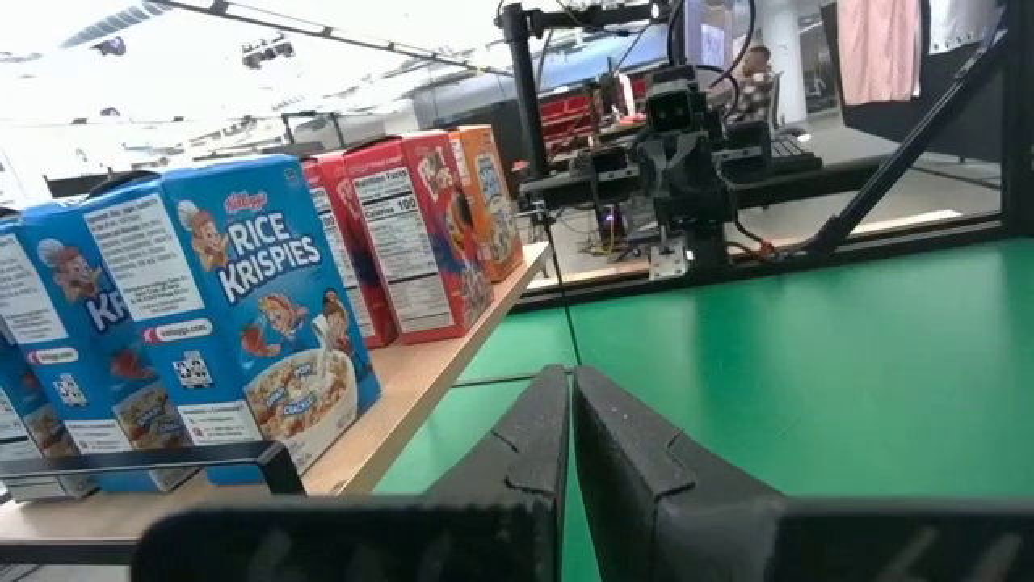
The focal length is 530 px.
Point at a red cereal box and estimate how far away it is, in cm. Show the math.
Pixel: (404, 177)
Endpoints: (388, 137), (446, 336)
Size in pixels = sqrt((446 - 388)^2 + (336 - 137)^2) = 207 px
Real size: about 11.8 cm
Depth = focal length * real size / size in pixels = 530 * 11.8 / 207 = 30.2 cm
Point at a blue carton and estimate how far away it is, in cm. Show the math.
Pixel: (210, 236)
Endpoints: (185, 170), (319, 453)
Size in pixels = sqrt((319 - 185)^2 + (453 - 170)^2) = 313 px
Real size: about 11.8 cm
Depth = focal length * real size / size in pixels = 530 * 11.8 / 313 = 20.0 cm
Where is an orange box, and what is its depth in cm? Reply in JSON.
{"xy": [501, 251], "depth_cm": 43.0}
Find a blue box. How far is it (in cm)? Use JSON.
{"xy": [34, 435], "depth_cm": 22.4}
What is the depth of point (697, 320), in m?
0.627
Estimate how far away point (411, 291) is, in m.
0.311
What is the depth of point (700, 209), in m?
0.699
